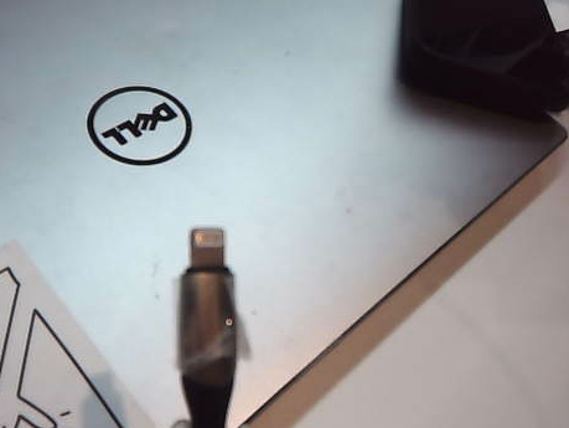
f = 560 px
How far is point (277,230) from where the picture was taken? [meters] Digits only.

0.212

How distant is point (399,1) from point (277,230)? [meters] Digits only.

0.160

what is distance of point (320,227) to the camera
[meters] Digits only.

0.216

please estimate depth for point (222,191)
[meters] Digits only.

0.216

